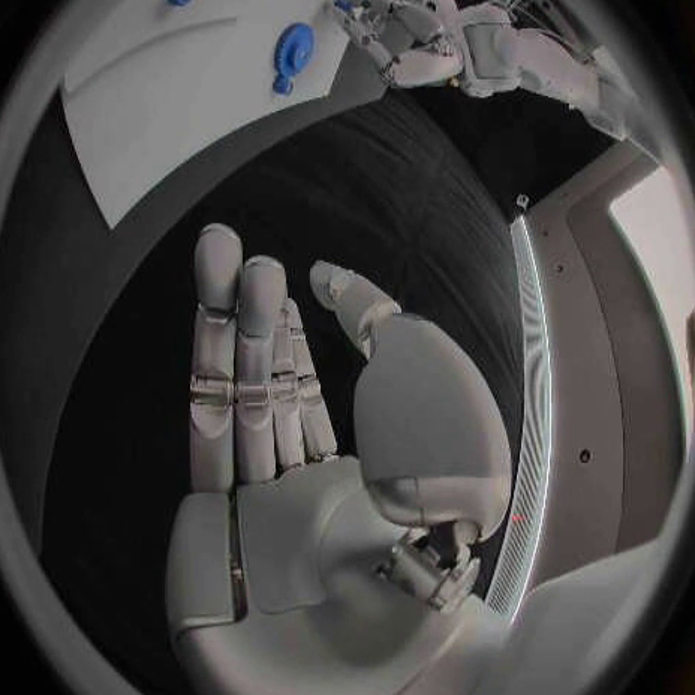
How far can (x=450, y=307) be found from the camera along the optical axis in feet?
3.444

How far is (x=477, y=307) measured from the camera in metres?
1.191

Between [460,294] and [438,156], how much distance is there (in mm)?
1330

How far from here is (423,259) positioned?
102.6cm

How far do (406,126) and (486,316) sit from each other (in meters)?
1.569

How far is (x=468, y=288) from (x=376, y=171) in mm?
836

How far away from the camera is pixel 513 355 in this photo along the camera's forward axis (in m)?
1.339

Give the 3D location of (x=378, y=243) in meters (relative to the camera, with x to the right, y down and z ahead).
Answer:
(0.149, -0.395, 0.901)

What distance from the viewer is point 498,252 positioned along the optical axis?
165.0cm

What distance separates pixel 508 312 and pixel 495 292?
0.250 m

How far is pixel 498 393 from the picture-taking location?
1.134 m

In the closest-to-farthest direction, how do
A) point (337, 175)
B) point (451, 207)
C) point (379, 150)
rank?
point (337, 175) → point (379, 150) → point (451, 207)

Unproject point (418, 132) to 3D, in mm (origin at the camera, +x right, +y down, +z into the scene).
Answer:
(739, -1721, 1506)

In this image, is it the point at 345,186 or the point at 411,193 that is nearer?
the point at 345,186

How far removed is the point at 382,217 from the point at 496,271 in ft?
4.267

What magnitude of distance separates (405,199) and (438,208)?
353mm

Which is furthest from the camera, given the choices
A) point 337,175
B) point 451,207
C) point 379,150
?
point 451,207

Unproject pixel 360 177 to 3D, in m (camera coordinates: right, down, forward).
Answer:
(0.077, -0.742, 0.947)

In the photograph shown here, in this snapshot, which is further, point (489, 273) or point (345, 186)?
point (489, 273)

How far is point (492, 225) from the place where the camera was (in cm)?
176.5

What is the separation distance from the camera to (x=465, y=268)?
122.1 centimetres

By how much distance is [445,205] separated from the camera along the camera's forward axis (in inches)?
51.62

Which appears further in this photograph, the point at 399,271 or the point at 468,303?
the point at 468,303
